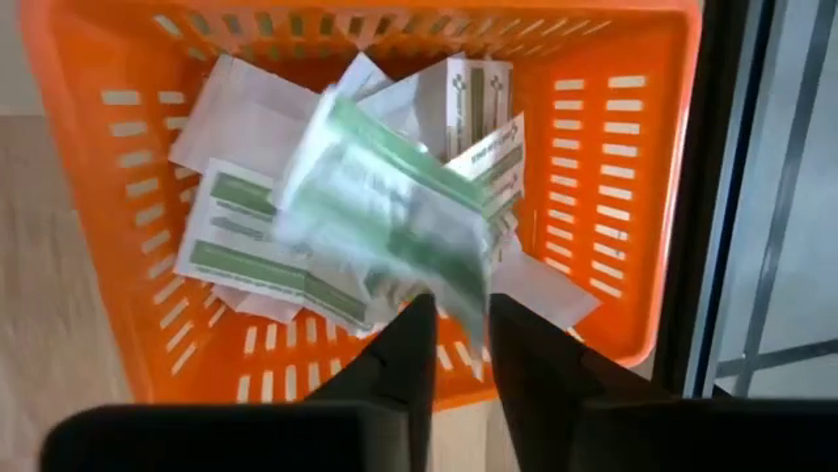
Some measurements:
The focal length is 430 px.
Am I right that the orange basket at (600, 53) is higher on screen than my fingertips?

yes

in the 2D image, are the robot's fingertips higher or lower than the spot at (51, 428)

higher

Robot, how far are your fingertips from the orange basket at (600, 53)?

9.4cm

